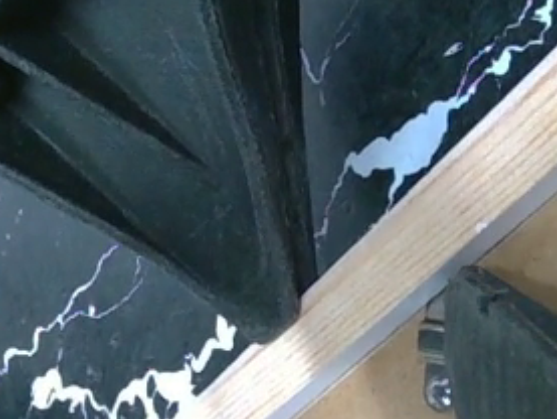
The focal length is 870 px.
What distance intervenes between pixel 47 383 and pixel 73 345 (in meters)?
0.022

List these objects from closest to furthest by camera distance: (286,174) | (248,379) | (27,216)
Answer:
(286,174)
(248,379)
(27,216)

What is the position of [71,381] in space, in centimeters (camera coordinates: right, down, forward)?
(-6.5, 5.4, 27.4)

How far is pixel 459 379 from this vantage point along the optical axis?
140 mm

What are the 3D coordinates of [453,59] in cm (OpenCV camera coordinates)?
(3.5, -3.0, 17.4)

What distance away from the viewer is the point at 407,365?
164 millimetres

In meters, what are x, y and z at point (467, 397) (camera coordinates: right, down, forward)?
(0.029, 0.029, 0.135)

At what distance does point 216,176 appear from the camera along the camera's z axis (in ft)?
0.512

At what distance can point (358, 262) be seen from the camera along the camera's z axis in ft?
0.531

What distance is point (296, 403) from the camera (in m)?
0.180

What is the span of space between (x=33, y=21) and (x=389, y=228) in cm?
7.2

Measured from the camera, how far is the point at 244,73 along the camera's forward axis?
0.467 feet

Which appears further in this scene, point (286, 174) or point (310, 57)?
point (310, 57)

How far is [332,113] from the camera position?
197mm

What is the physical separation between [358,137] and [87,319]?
12.1 centimetres

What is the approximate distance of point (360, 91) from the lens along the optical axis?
0.627 ft

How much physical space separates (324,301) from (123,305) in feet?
0.339

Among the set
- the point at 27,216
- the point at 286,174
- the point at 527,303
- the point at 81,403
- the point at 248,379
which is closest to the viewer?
the point at 527,303

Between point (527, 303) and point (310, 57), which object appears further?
point (310, 57)

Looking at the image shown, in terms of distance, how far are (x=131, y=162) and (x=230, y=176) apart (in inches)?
0.79

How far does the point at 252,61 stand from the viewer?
0.475ft

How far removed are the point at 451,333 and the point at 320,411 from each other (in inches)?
1.79

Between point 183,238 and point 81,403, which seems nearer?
point 183,238
